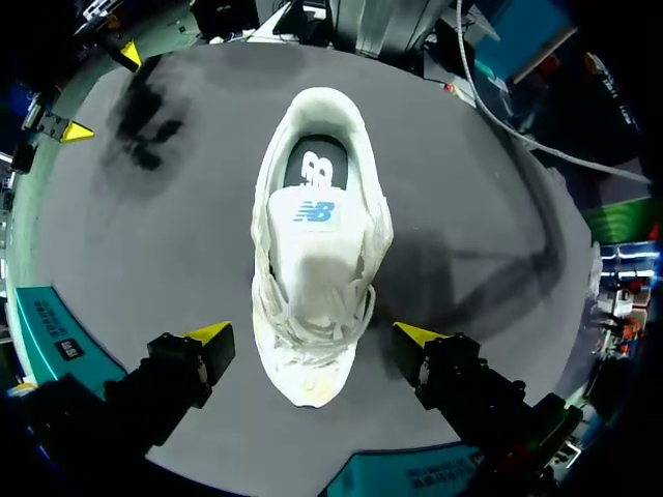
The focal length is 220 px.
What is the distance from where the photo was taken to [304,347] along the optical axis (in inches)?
5.94

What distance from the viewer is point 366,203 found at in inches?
6.05

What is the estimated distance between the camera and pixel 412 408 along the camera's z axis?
0.230 m

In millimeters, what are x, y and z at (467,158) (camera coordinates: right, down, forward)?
(211, -130, 249)

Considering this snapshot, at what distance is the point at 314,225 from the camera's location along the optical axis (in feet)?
0.470

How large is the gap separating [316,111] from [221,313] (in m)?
0.226

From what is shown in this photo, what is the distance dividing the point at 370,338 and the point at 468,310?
0.144 metres

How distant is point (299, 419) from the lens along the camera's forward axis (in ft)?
0.732

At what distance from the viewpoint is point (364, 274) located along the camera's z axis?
13.8 cm

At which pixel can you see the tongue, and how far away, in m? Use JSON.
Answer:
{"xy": [312, 222], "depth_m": 0.144}

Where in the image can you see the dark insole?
[316, 167]

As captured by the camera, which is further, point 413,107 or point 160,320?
point 413,107

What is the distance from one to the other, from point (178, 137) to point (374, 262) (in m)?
0.303

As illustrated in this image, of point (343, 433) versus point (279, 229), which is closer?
point (279, 229)

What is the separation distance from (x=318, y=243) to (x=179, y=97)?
0.342m

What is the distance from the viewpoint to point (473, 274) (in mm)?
242

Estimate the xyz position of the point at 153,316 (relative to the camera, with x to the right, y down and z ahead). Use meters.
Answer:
(-0.227, 0.092, 0.220)

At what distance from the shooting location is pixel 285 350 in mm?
161
